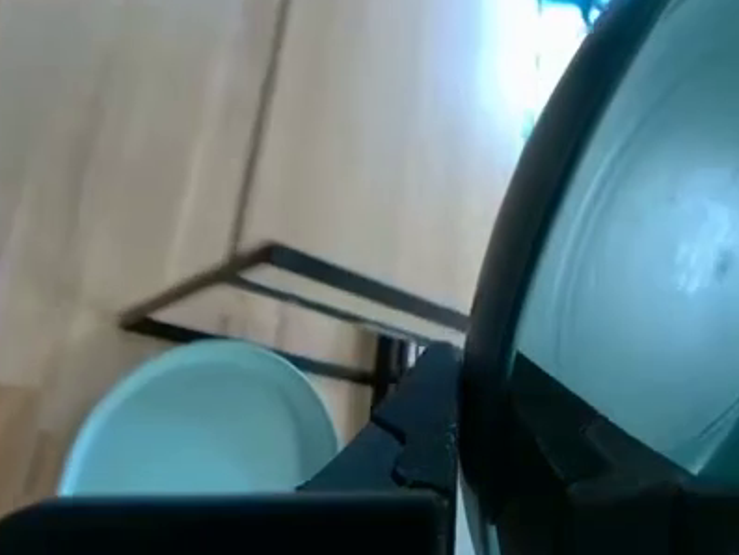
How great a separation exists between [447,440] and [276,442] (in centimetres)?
38.7

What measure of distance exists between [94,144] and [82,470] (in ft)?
0.648

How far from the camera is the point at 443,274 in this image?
14.17 inches

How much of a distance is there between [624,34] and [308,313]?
16.02 inches

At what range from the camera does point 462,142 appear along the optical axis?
0.396 m

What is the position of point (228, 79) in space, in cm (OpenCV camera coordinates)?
(-10.7, -15.1, 46.5)

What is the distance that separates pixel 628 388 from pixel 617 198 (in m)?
0.052

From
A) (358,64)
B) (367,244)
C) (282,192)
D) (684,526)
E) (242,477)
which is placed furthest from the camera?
(242,477)

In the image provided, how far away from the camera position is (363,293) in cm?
27.8

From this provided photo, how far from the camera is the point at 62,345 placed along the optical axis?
0.362m

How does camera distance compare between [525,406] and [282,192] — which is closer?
[525,406]

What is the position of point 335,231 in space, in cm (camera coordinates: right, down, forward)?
(-1.6, -2.4, 31.4)

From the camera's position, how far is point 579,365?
13.1cm

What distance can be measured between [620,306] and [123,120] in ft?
1.204

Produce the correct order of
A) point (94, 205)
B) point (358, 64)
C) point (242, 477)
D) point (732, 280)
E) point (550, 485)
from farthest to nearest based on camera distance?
1. point (242, 477)
2. point (94, 205)
3. point (358, 64)
4. point (732, 280)
5. point (550, 485)

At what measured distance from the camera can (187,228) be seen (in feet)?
1.389

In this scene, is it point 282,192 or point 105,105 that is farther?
point 105,105

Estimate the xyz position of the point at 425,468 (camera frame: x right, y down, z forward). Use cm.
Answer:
(0.6, 2.0, 6.3)

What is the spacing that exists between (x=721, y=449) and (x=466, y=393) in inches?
5.24

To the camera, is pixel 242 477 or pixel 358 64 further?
pixel 242 477

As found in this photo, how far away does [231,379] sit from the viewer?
42.1 centimetres

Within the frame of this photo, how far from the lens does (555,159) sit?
0.081 metres

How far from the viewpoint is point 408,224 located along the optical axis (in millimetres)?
349
